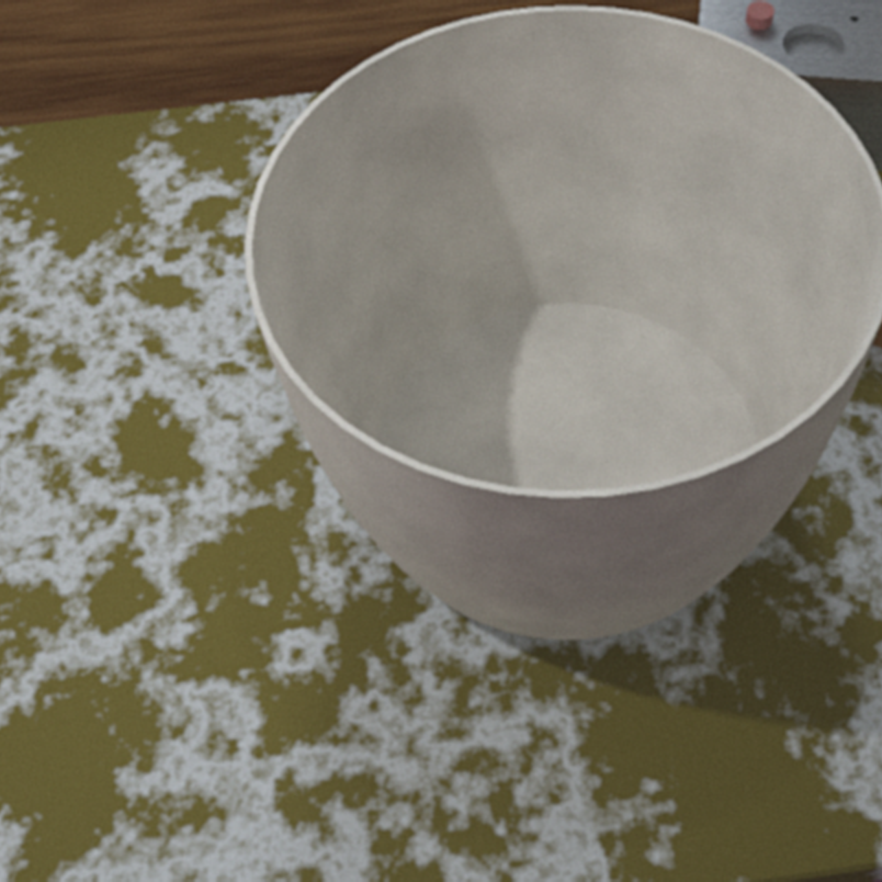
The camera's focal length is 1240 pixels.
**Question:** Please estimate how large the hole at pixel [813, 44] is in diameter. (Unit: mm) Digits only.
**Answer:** 35

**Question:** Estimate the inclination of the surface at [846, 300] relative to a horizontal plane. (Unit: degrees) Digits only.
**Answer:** 86

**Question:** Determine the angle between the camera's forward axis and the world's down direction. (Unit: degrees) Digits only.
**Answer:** 33

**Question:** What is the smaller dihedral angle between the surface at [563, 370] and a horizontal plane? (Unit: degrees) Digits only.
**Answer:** 0

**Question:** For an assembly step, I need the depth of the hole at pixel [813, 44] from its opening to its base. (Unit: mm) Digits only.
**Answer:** 7

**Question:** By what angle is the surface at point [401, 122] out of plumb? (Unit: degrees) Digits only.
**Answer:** 2

